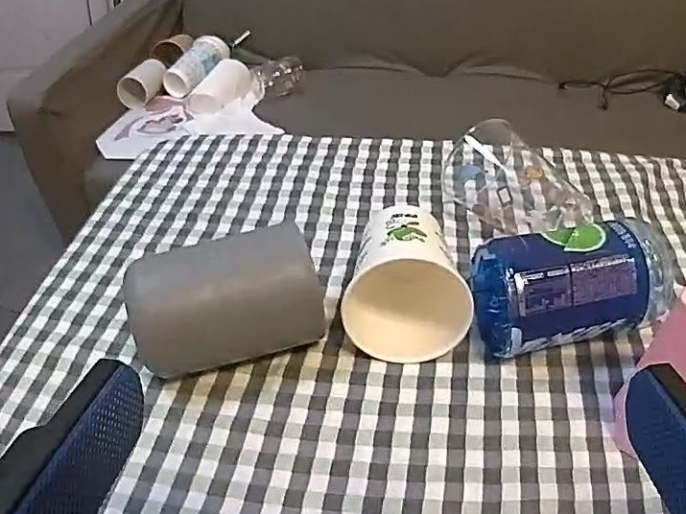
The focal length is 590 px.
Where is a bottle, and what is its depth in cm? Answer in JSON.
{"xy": [567, 285], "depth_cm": 30.9}
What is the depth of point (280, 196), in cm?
47.9
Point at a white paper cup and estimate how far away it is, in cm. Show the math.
Position in the image: (407, 306)
Edge pixels: (357, 268), (472, 308)
Apparent size = sqrt((472 - 357)^2 + (308 - 268)^2) = 122 px
Real size: about 6.9 cm
Distance from the camera = focal length * real size / apparent size = 590 * 6.9 / 122 = 33.4 cm
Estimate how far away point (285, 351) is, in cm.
34.0
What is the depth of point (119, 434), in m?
0.094
